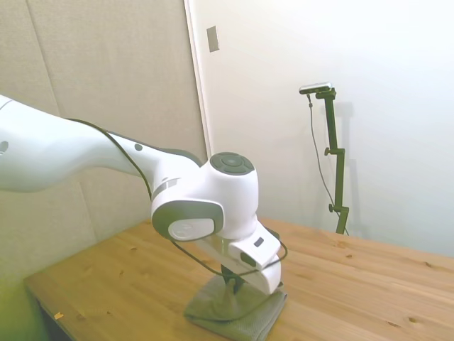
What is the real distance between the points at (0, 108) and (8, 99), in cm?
2.8
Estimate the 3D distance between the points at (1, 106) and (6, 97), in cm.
2.7
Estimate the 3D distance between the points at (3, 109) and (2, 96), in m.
0.03
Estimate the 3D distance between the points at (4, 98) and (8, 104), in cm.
1.2
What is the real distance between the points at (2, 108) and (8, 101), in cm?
1.6
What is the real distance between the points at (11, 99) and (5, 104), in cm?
1.9
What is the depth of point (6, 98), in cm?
33.7
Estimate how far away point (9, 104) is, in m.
0.33
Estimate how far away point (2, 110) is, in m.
0.32
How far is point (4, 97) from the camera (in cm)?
33.5
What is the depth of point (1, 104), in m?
0.32
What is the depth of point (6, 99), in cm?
33.2
